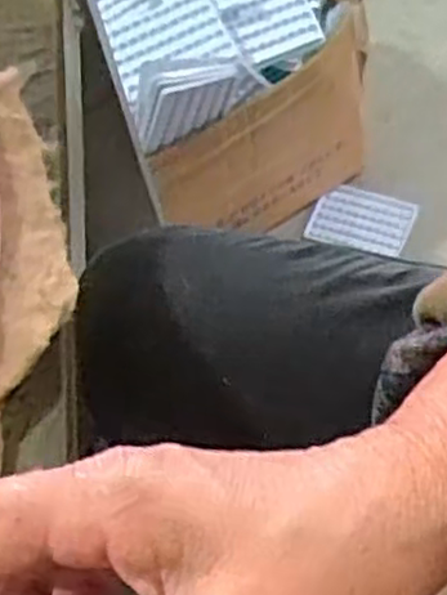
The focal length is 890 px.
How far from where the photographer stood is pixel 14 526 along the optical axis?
20.8 cm

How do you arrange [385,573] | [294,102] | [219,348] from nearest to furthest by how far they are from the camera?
[385,573]
[219,348]
[294,102]

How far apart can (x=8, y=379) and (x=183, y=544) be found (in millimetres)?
148

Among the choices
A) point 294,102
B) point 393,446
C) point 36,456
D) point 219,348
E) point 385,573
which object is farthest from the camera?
point 294,102

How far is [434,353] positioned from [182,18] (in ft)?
2.31

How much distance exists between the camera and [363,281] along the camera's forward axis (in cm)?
41.3

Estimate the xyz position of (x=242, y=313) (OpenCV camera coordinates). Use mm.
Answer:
(9, 7, 405)

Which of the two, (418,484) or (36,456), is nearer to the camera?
(418,484)

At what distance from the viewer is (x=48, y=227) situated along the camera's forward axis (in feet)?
1.21

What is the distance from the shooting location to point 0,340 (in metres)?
0.34

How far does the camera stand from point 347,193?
1.18 m

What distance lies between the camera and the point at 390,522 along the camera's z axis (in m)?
0.21

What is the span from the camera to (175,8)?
2.969ft

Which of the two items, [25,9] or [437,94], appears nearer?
[25,9]

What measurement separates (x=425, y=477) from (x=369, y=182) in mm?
1015

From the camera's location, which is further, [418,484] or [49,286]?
[49,286]

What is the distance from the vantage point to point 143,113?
0.88 meters

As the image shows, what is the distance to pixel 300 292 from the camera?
0.41 meters

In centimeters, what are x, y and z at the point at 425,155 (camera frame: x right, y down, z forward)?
(27.6, -19.4, 121.0)

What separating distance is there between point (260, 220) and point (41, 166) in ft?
2.61

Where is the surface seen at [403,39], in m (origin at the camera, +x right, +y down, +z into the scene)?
(0.267, -0.382, 1.310)

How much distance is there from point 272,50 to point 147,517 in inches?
31.19

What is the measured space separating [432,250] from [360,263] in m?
0.76
